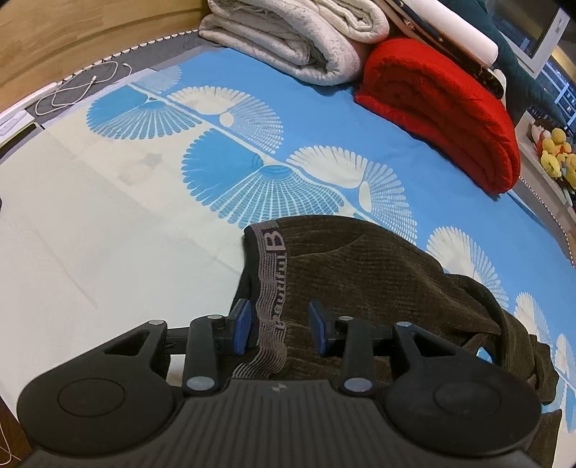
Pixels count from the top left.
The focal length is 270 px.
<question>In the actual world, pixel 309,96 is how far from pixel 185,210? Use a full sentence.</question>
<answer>In the real scene, pixel 309,96 and pixel 185,210 are separated by 47.4 cm, point to point.</answer>
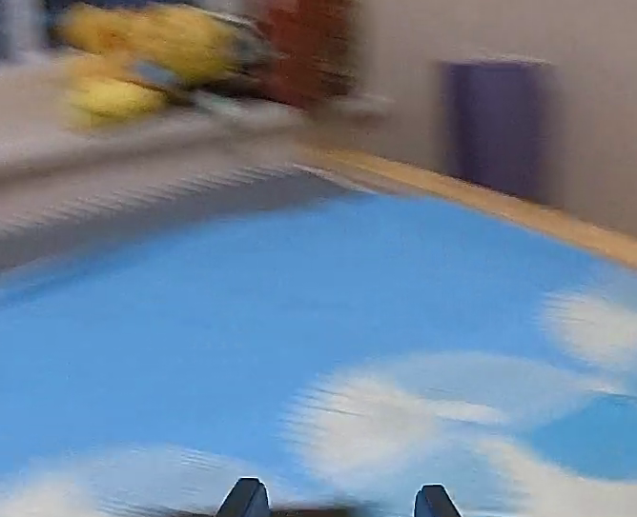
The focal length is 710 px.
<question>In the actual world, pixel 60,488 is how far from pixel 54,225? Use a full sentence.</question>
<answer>In the real scene, pixel 60,488 and pixel 54,225 are separated by 78.6 cm, point to point.</answer>
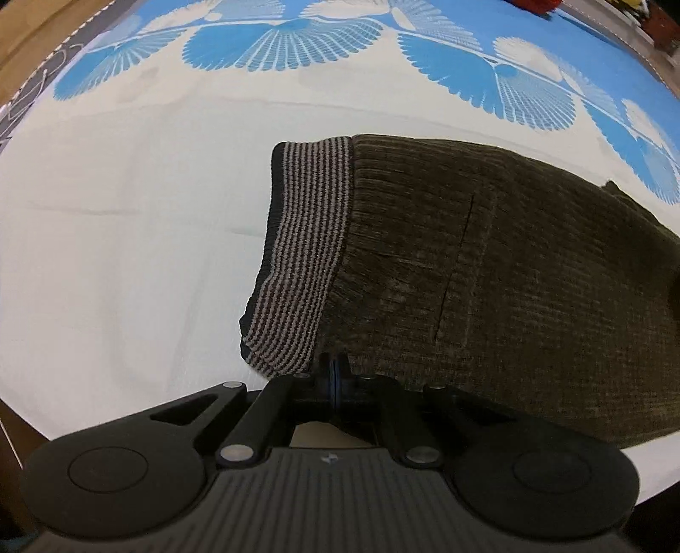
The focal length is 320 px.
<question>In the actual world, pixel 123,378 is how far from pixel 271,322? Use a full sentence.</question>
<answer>In the real scene, pixel 123,378 and pixel 271,322 are separated by 12.4 cm, point to point.</answer>
